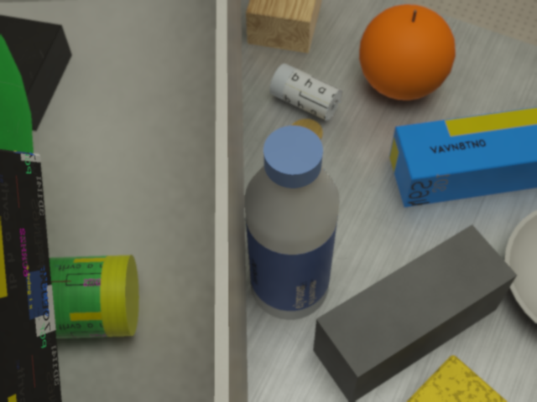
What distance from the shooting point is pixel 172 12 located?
65.7 cm

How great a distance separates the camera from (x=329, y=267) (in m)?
0.481

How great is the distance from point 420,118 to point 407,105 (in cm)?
1.6

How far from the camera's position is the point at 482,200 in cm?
56.1

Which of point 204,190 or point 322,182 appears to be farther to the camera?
point 204,190

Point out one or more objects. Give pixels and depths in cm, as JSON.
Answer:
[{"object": "bottle", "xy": [291, 225], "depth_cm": 41.4}]

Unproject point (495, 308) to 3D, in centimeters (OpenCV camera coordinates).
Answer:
(14.9, 7.1, 51.2)

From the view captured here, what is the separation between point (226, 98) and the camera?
333 mm

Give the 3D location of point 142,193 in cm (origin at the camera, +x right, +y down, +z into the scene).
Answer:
(-9.2, -0.6, 56.5)

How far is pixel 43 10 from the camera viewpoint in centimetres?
66.0

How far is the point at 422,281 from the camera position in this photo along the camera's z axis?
0.470 m

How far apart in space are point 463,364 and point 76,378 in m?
0.239

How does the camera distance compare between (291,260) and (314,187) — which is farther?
(291,260)

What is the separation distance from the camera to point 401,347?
0.449 m

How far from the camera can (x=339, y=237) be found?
21.54 inches

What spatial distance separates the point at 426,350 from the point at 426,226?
0.098 metres

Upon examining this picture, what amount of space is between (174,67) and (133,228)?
0.489 feet
